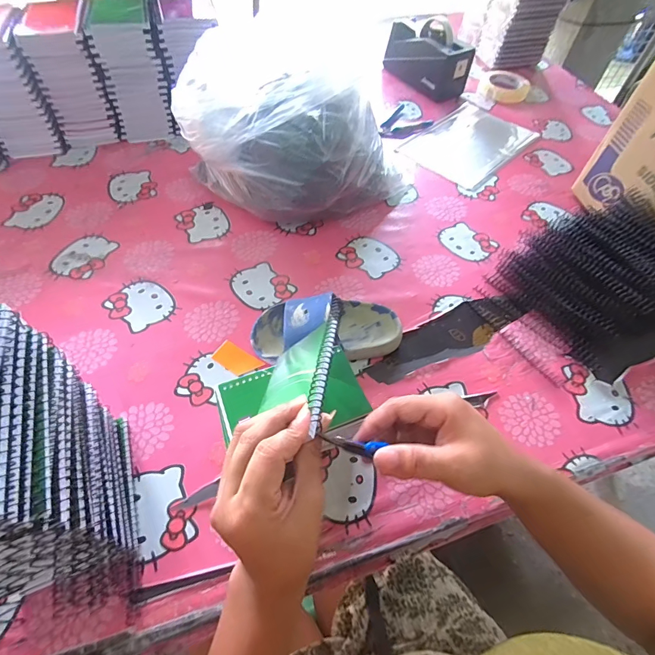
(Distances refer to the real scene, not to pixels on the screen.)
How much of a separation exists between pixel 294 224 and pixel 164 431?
0.353 meters

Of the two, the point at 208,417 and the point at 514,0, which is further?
the point at 514,0

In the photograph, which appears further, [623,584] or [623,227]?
[623,227]

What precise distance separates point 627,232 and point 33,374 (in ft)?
2.131

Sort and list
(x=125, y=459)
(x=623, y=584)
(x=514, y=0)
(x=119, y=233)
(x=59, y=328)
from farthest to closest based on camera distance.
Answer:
(x=514, y=0), (x=119, y=233), (x=59, y=328), (x=125, y=459), (x=623, y=584)

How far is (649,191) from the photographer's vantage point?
52.9 centimetres

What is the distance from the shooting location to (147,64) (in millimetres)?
617

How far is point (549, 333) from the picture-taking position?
19.34 inches

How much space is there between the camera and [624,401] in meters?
0.444

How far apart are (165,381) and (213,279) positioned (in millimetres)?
157

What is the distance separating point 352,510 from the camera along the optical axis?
1.211 ft

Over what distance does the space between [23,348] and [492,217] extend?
62.6 cm

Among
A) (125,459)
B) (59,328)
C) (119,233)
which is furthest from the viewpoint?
(119,233)

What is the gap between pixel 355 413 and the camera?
36.3 centimetres

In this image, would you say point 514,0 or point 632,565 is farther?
point 514,0

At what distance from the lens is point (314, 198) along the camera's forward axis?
1.740 ft

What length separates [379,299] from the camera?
0.518 m

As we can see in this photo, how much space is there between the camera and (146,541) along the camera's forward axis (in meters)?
0.349

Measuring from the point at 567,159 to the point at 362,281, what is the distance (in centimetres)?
52.9

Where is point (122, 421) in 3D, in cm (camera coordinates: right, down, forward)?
(-21.7, 10.0, 40.6)

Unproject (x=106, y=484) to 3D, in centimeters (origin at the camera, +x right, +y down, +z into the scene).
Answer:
(-18.8, 13.3, 32.6)

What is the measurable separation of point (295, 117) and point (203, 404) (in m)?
0.375

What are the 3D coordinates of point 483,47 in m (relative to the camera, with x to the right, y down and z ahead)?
(0.388, -0.694, 0.954)
